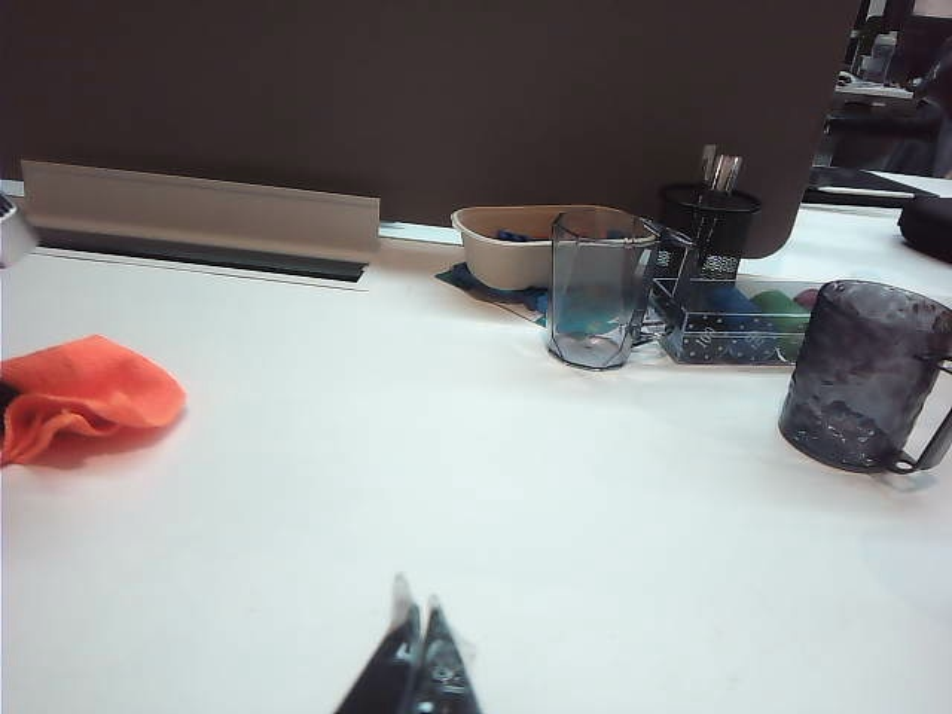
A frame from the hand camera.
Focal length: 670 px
distance, fingertips to the orange cloth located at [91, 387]: 34.3 cm
